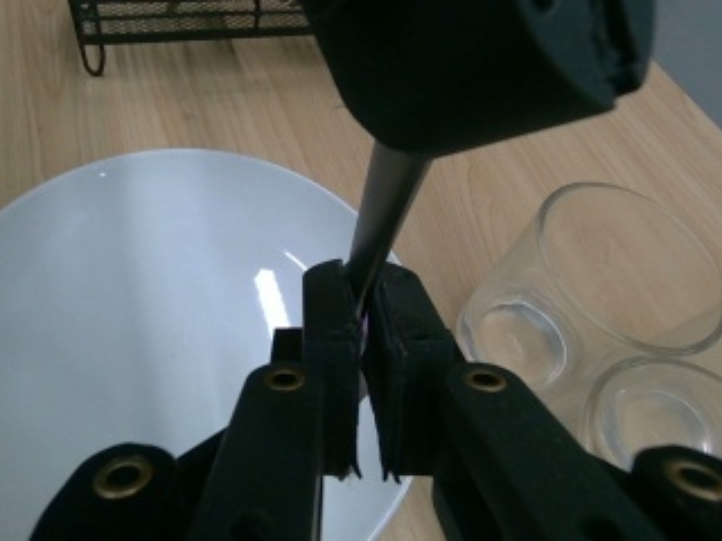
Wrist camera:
Taking depth into account, the point at [321, 303] and the point at [258, 249] are 6.1 in apart.
The point at [208, 52] is at a depth of 12.4 in.
The difference in camera distance, the point at [258, 249] minus the point at [59, 323], is 1.7 in.
The z-distance from the camera to the point at [551, 233] is 8.7 in.
